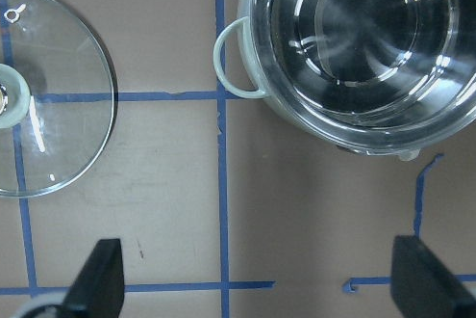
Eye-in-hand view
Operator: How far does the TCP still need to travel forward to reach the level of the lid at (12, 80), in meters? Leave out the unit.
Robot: 0.317
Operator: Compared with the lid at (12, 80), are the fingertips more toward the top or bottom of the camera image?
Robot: bottom
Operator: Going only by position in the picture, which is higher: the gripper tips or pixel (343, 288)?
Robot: the gripper tips
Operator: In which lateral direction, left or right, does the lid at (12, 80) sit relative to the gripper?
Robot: left
